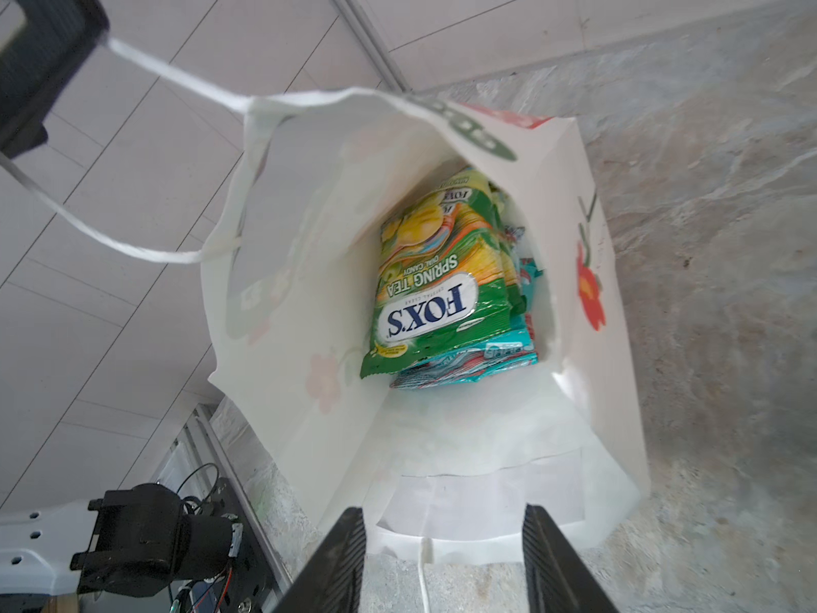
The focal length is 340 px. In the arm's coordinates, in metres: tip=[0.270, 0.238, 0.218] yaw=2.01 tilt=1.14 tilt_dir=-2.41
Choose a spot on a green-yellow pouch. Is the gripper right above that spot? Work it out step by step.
Green-yellow pouch: at (435, 286)
Where the gripper would land: (595, 554)
Gap right in the picture ≈ -0.056 m
Gap up in the picture ≈ 0.165 m
Picture right, in the arm's axes = (cos(yaw), sin(yaw)) = (cos(2.01), sin(2.01)) = (-0.425, 0.905)
Picture up, in the arm's axes = (-sin(yaw), cos(yaw)) = (-0.905, -0.425)
Move = gap right · picture right + gap up · picture up = -0.056 · (-0.425, 0.905) + 0.165 · (-0.905, -0.425) = (-0.126, -0.121) m
New position = tip + move = (0.270, 0.238) + (-0.126, -0.121) = (0.144, 0.117) m
Length of the move = √((-0.126)² + (-0.121)²) = 0.175 m
Lined up (within 0.02 m)? 0.175 ≥ 0.02, so no
